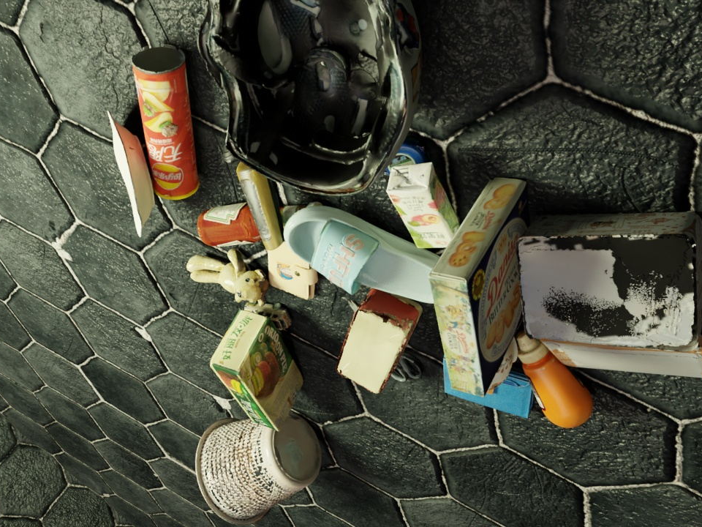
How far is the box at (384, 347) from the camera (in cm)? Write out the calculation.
Opposite edges: (398, 296), (356, 384)
Real span across the line of sight ≈ 14.8 cm
Span in the image = √((398 − 356)² + (384 − 296)²) = 98 px
Focal length ≈ 670 px
Distance from the camera = focal length × real span ÷ span in the image = 670 × 14.8 ÷ 98 = 101.2 cm
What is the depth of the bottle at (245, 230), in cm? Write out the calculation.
Opposite edges: (198, 219), (321, 204)
Real span across the line of sight ≈ 18.3 cm
Span in the image = √((321 − 198)² + (219 − 204)²) = 124 px
Distance from the camera = focal length × real span ÷ span in the image = 670 × 18.3 ÷ 124 = 98.9 cm
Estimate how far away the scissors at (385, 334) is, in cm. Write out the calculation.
Opposite edges: (380, 290), (380, 391)
Real span across the line of sight ≈ 16.2 cm
Span in the image = 391 − 290 = 101 px
Distance from the camera = focal length × real span ÷ span in the image = 670 × 16.2 ÷ 101 = 107.5 cm
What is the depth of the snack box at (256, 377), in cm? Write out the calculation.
Opposite edges: (228, 328), (291, 410)
Real span across the line of sight ≈ 18.2 cm
Span in the image = √((291 − 228)² + (410 − 328)²) = 103 px
Distance from the camera = focal length × real span ÷ span in the image = 670 × 18.2 ÷ 103 = 118.4 cm
